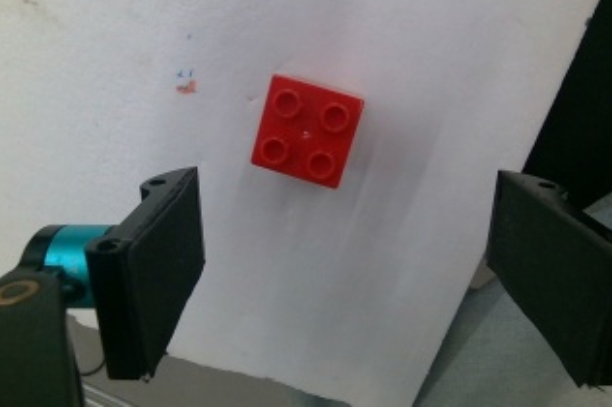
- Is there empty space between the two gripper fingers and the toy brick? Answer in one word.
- Yes
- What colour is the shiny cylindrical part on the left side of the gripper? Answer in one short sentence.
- The cylindrical part is teal blue.
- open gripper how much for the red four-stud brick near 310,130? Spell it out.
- Three centimetres.
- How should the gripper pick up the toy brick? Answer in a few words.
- Grip it by opposite sides.
